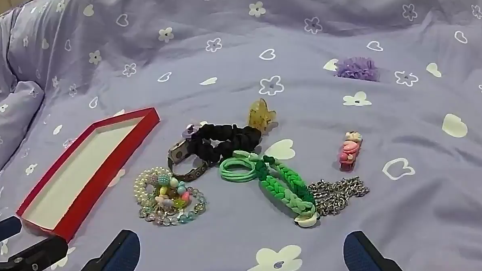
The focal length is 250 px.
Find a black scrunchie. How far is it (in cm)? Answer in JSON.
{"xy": [234, 137], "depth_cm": 30.1}
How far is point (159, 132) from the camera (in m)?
0.408
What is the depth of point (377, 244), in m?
0.162
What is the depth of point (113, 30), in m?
0.568
